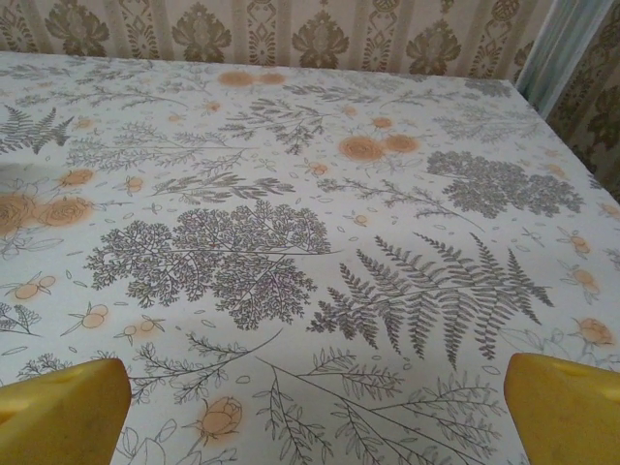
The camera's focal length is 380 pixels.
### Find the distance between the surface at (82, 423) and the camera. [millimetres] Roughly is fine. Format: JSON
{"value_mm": 77}

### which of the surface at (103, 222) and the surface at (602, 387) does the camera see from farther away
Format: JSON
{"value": "surface at (103, 222)"}

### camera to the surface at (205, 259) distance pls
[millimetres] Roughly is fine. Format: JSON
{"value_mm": 245}

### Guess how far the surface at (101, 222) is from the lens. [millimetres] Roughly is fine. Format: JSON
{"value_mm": 260}

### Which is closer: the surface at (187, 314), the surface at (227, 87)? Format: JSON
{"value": "surface at (187, 314)"}

